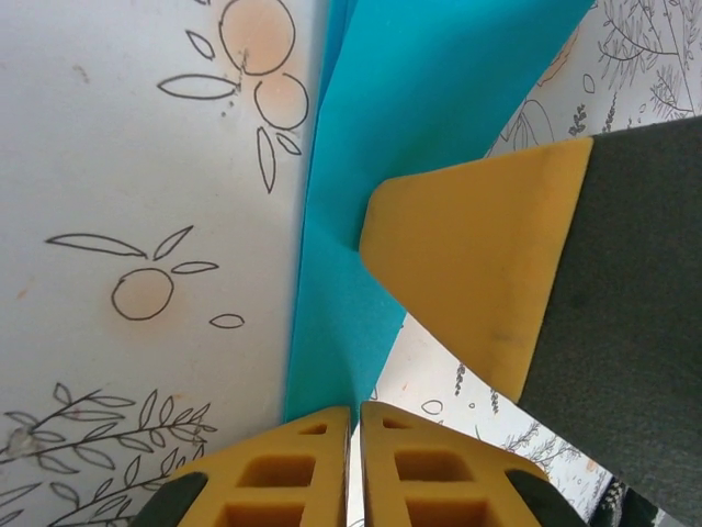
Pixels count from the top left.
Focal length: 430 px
<question>The spot at <473, 433> or the spot at <405, 217>: which one is nearer the camera? Reply in plain English.</question>
<answer>When the spot at <473, 433> and the spot at <405, 217> are compared by distance to the camera, the closer is the spot at <405, 217>.</answer>
<question>What's the depth of the spot at <392, 272> in this frame, in inches? Reply in plain English.</question>
<answer>In this image, the depth of the spot at <392, 272> is roughly 2.9 inches.</answer>
<question>For this image, determine the depth of the spot at <202, 473>. [inches] Reply in plain English.</question>
<answer>From the viewpoint of this photo, the spot at <202, 473> is 2.5 inches away.</answer>
